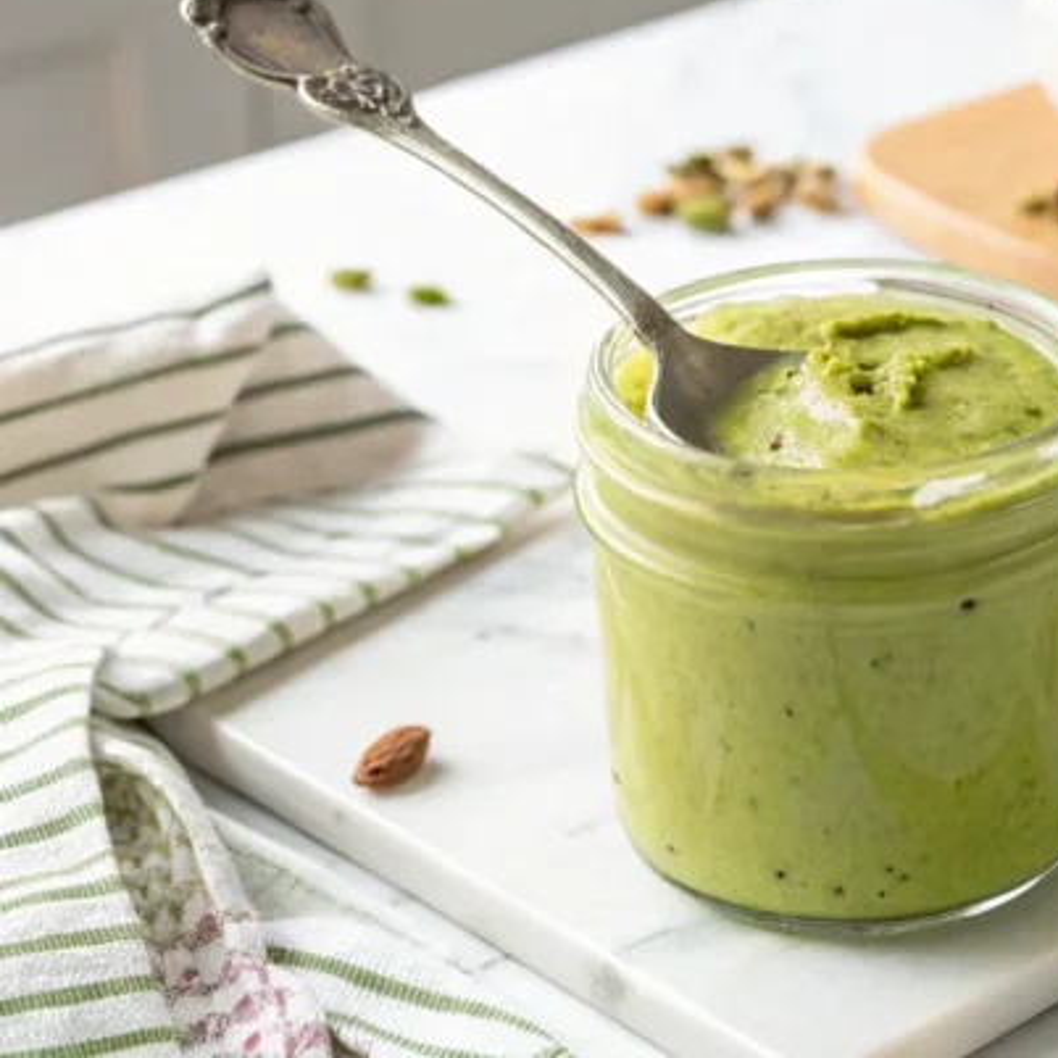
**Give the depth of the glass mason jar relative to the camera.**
around 0.592 meters

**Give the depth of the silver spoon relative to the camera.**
around 0.660 meters

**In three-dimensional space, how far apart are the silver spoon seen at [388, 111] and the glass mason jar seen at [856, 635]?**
around 0.138 meters

